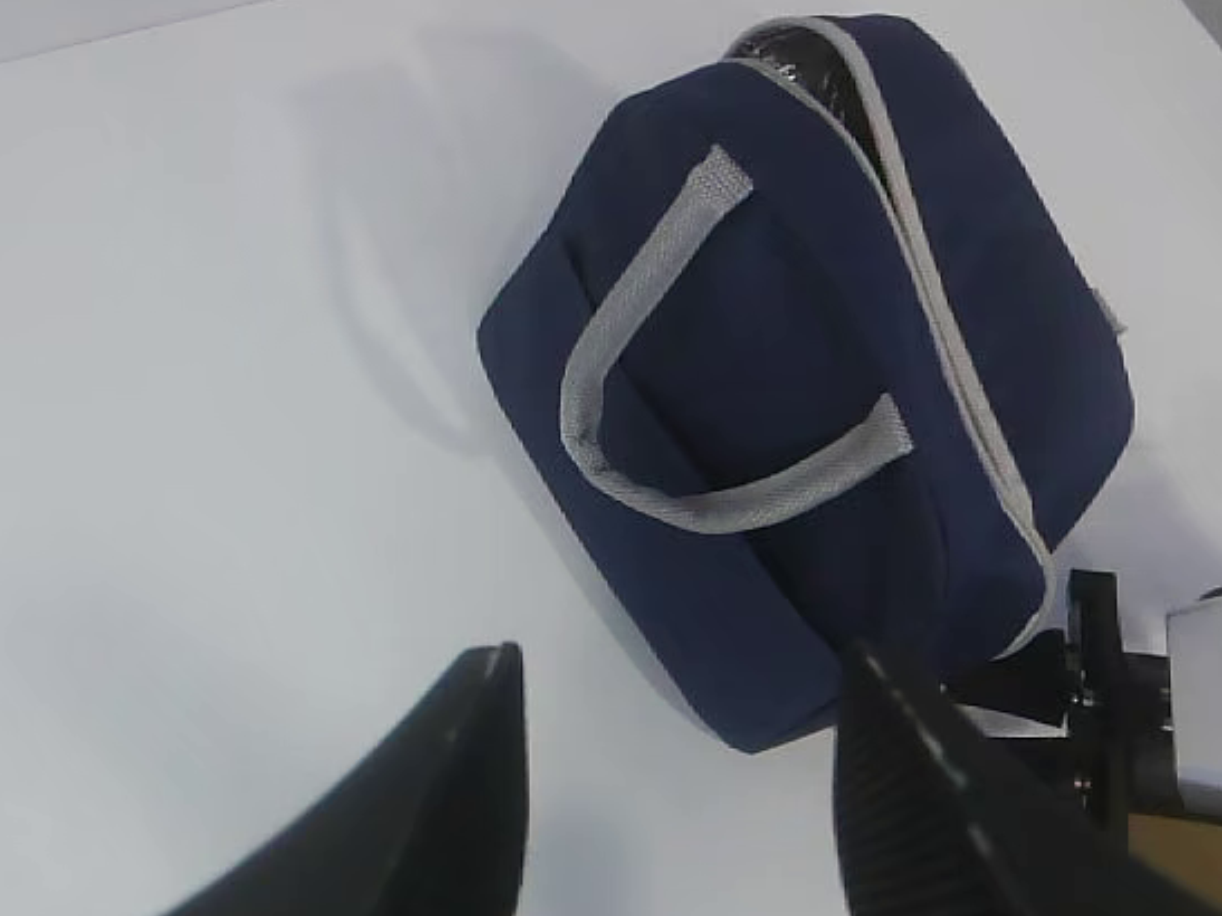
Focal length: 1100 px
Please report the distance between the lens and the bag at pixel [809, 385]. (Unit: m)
0.367 metres
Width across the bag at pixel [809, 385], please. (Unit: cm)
23.5 centimetres
